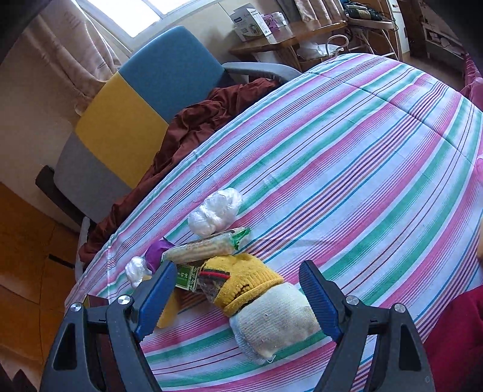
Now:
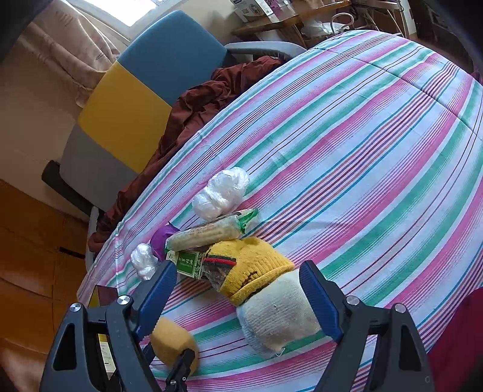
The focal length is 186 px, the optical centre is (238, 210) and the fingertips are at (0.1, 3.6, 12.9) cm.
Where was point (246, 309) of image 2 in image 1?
[239, 319]
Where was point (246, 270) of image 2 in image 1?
[239, 283]
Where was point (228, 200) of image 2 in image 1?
[222, 218]
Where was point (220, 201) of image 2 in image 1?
[214, 219]
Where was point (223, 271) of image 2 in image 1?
[217, 283]
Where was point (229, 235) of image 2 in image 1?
[223, 251]
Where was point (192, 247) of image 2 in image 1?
[187, 261]
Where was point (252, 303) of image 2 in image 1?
[244, 313]
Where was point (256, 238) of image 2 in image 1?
[248, 255]
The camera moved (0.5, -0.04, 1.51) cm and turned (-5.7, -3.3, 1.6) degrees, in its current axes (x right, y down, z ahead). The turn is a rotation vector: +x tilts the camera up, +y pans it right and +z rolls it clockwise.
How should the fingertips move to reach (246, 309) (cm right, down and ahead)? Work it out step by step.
In image 1: (239, 319)
Lens distortion: too large to triangulate
Depth: about 13.3 cm
Right of the camera: about 0.7 cm
Down from the camera: about 7.9 cm
From the fingertips = (right, down, depth) - fingertips = (0.7, 7.9, 13.3) - (0.1, 3.6, 12.9) = (0.6, 4.3, 0.4) cm
Would the fingertips close on that exact spot? no
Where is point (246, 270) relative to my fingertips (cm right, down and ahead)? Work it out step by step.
In image 1: (239, 283)
Lens distortion: small
With the camera's turn undone = (239, 283) rotated by (5.7, 3.3, -1.6) degrees = (251, 262)
Parallax in y = 262 - 270 = -8 px, too small to triangulate
Depth: about 14.9 cm
Right of the camera: about 0.7 cm
Down from the camera: about 5.0 cm
From the fingertips = (right, down, depth) - fingertips = (0.7, 5.0, 14.9) - (0.1, 3.6, 12.9) = (0.6, 1.4, 2.0) cm
Would the fingertips close on that exact spot? no
